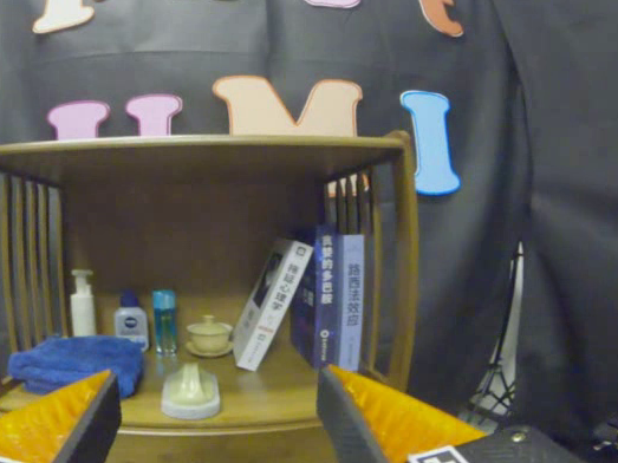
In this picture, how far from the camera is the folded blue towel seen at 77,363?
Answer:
approx. 416 millimeters
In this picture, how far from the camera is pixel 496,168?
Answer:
approx. 1018 millimeters
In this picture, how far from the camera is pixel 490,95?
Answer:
approx. 1066 millimeters
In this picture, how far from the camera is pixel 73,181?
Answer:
approx. 591 millimeters
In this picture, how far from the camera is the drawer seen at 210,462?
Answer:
approx. 379 millimeters
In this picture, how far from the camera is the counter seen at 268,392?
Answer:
approx. 507 millimeters
